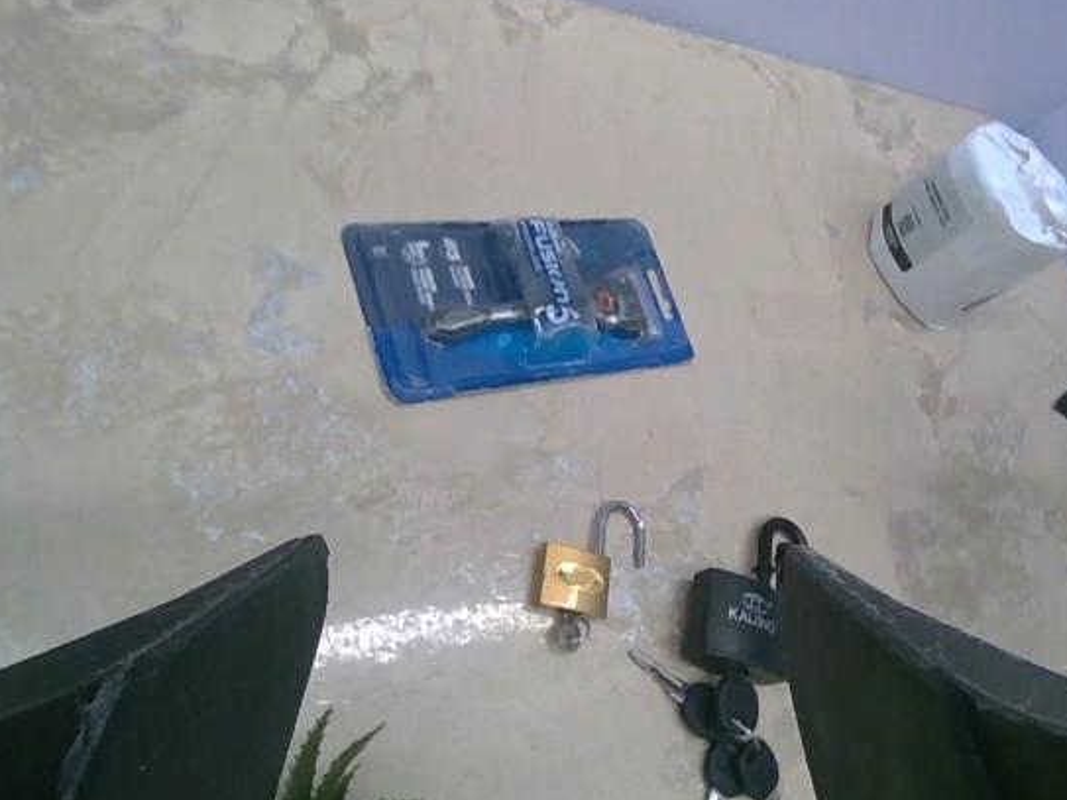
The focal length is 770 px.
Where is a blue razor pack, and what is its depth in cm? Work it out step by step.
Position in the image: (474, 305)
Opposite edges: (506, 221), (530, 381)
Apparent span = sqrt((530 - 506)^2 + (381 - 221)^2) = 162 px
Real span ≈ 8.8 cm
Depth = focal length * real span / apparent span = 770 * 8.8 / 162 = 41.8 cm
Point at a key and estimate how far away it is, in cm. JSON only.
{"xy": [724, 753], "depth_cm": 38.2}
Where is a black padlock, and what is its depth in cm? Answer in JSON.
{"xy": [731, 610], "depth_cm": 39.2}
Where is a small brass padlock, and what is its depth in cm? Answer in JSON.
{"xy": [574, 574], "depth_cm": 37.6}
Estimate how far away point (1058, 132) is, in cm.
82.8
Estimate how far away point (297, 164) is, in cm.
40.0
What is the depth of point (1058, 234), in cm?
52.4
